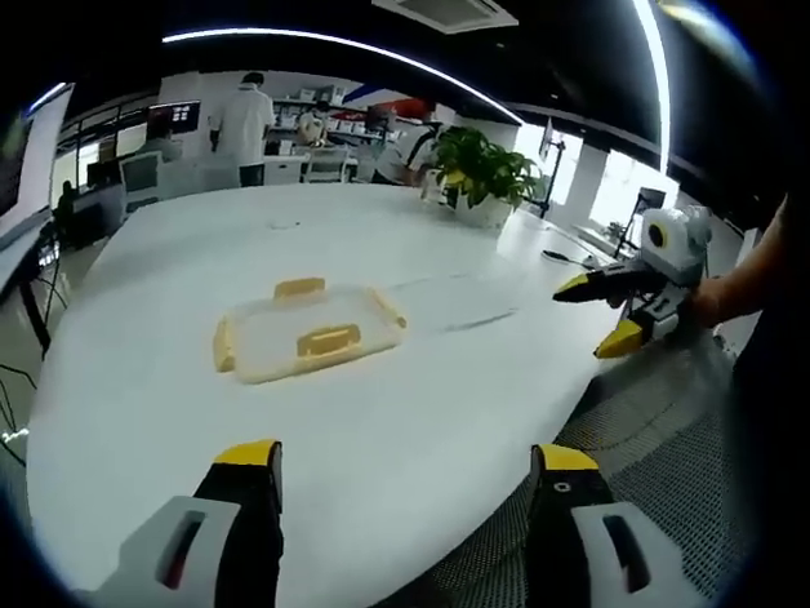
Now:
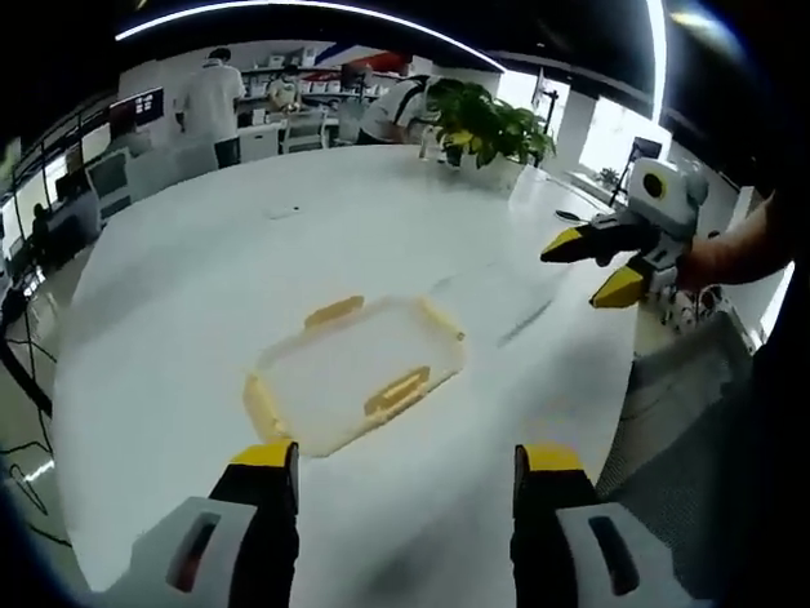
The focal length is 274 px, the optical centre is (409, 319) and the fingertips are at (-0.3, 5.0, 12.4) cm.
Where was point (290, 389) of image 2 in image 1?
[248, 334]
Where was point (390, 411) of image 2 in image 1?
[321, 358]
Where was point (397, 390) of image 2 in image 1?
[326, 337]
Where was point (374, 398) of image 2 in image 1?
[303, 338]
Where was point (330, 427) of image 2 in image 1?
[269, 364]
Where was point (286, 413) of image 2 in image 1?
[239, 349]
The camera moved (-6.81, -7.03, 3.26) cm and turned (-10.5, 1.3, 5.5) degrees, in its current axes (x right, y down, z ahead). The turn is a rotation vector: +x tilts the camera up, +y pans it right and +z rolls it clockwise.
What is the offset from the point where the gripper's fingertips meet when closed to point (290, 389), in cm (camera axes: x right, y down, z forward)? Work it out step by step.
In image 1: (248, 334)
Lens distortion: large, but it mostly cancels out here
With the camera's turn undone = (248, 334) rotated by (10.5, -1.3, -5.5) degrees = (239, 300)
Disparity in y = 300 − 389 = -89 px
Pixels from centre = 300 − 319 = -19 px
Depth = (focal length × move down − pixels from centre × move ahead) / disparity = (274 × (-7.03) − (-19) × 3.26) / (-89) = (-1926.22 − (-61.94)) / (-89) = -1864.28 / (-89) = 20.9 cm
Right of the camera ≈ -10.0 cm
Down from the camera ≈ 5.9 cm
From the fingertips = (right, down, depth) − fingertips = (-10.0, 5.9, 20.9) − (-0.3, 5.0, 12.4) = (-9.7, 0.9, 8.5) cm
Between the fingers? no
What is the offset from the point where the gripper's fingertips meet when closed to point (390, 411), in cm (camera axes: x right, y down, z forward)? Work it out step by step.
In image 1: (321, 358)
Lens distortion: small
With the camera's turn undone = (321, 358) rotated by (10.5, -1.3, -5.5) degrees = (317, 316)
Disparity in y = 316 − 411 = -95 px
Pixels from centre = 316 − 319 = -3 px
Depth = (focal length × move down − pixels from centre × move ahead) / disparity = (274 × (-7.03) − (-3) × 3.26) / (-95) = (-1926.22 − (-9.78)) / (-95) = -1916.44 / (-95) = 20.2 cm
Right of the camera ≈ -1.4 cm
Down from the camera ≈ 7.1 cm
From the fingertips = (right, down, depth) − fingertips = (-1.4, 7.1, 20.2) − (-0.3, 5.0, 12.4) = (-1.1, 2.1, 7.8) cm
Between the fingers? no
